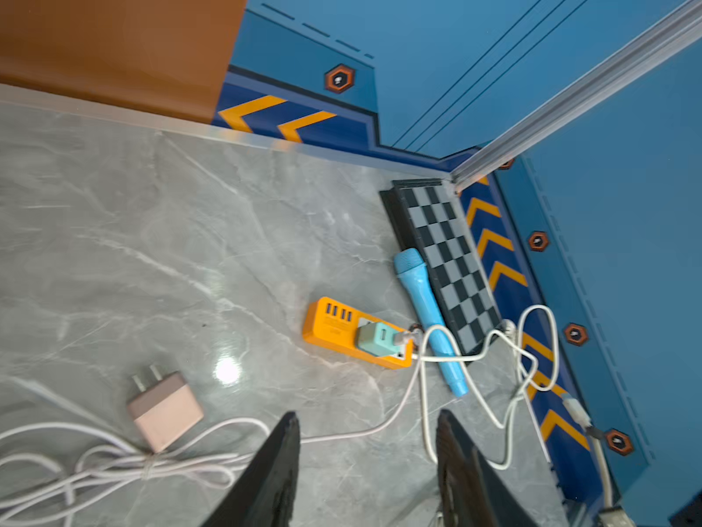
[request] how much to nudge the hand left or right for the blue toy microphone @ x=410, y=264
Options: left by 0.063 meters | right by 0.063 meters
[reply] right by 0.063 meters
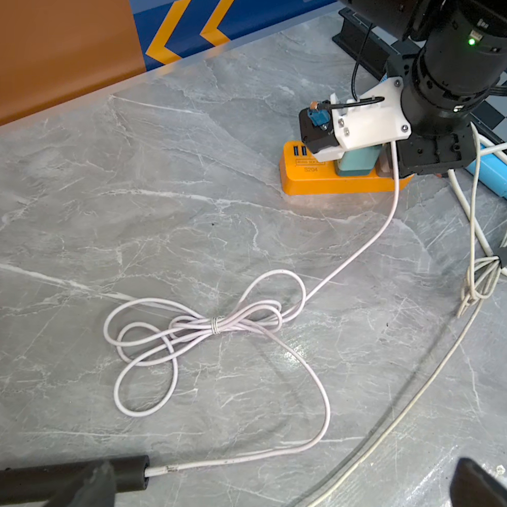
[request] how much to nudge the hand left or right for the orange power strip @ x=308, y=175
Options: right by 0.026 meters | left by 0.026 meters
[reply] right by 0.026 meters
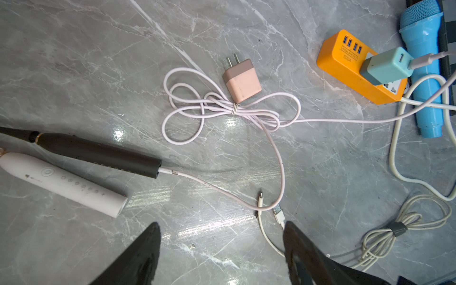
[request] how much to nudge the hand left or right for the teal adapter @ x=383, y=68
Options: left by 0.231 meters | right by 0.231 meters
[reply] right by 0.231 meters
